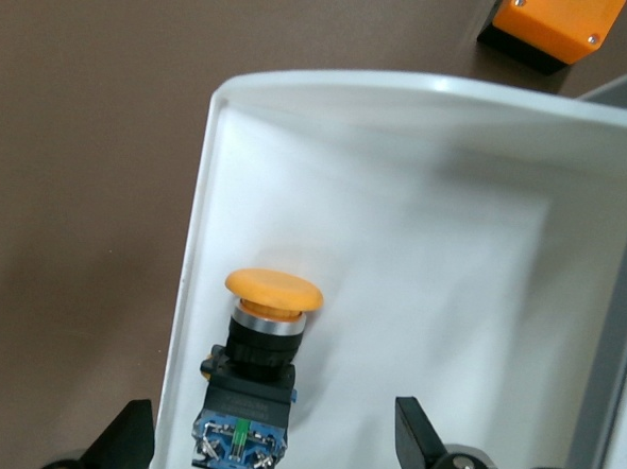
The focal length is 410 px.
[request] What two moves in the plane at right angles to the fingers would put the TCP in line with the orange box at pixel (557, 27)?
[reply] The gripper is lined up with the orange box at pixel (557, 27) once it moves 20.5 centimetres right and 21.5 centimetres up.
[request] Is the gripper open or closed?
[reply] Open
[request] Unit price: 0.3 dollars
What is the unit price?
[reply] The unit price is 0.3 dollars.
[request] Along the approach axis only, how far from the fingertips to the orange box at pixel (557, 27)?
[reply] The gripper's remaining advance to be level with the orange box at pixel (557, 27) is 16.7 centimetres.
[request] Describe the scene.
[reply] A white plastic bin sits on a brown surface, with a push-button switch inside it that has an orange-yellow mushroom-shaped cap and a black and blue body. Two black gripper fingers show at the bottom edge of the view. Part of an orange and black object is visible at the top right, outside the bin.
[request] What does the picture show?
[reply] A robot gripper's view of a push-button switch with an orange-yellow cap lying in a white bin on a brown surface.
